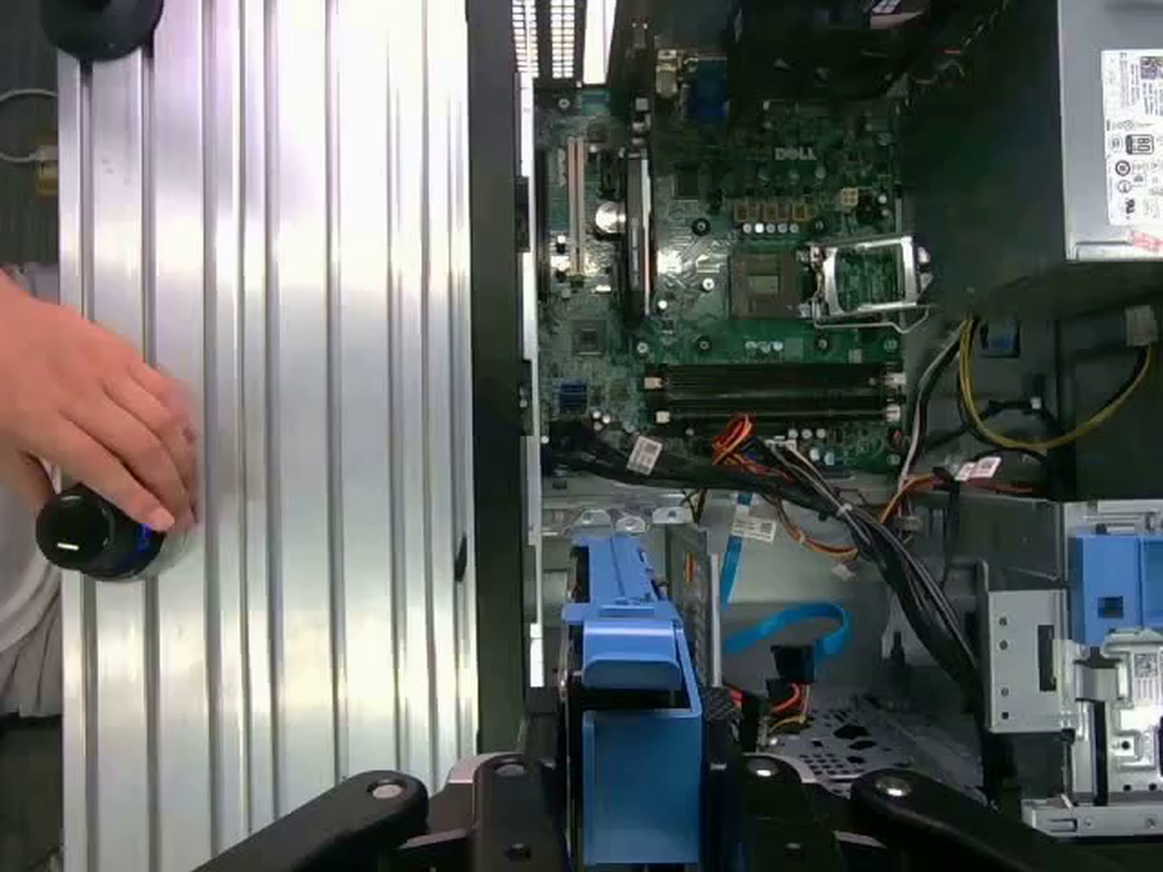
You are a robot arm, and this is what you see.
Prompt: Cropping away the half of the image without the round black knob, which half would be kept, left or right?
Response: left

Prompt: Nudging the round black knob so it sits nearer the image's vertical centre line means moving it which way, left or right?
Response: right

